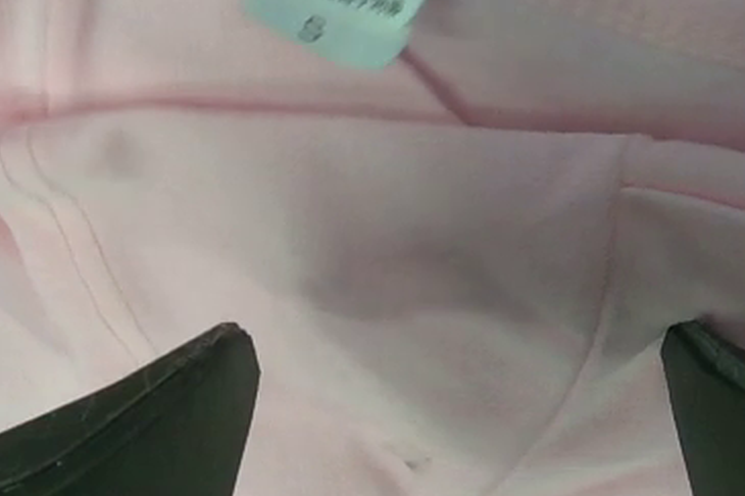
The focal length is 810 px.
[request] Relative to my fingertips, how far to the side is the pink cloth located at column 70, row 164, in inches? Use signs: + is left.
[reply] 3.1
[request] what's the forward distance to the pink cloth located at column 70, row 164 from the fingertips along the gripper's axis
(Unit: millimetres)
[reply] 33
